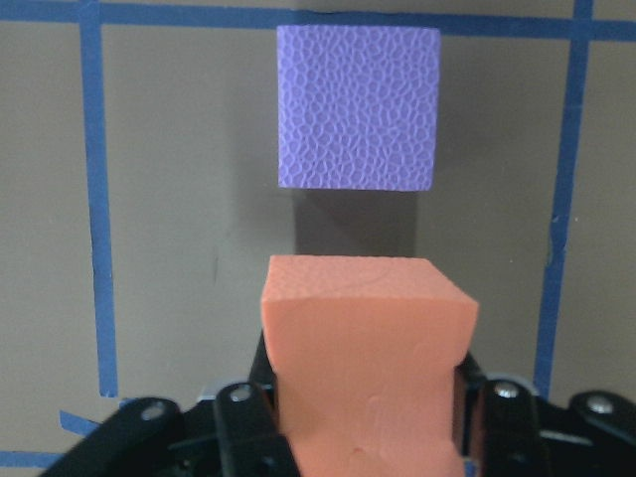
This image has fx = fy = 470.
extra depth of the point at (59, 41) over the point at (331, 108) (centimeters)	5.5
spatial distance the point at (489, 183) to the point at (462, 366) (centimeters)	13.8
Euclidean the point at (505, 447)–the point at (474, 73) (centimeters)	19.5
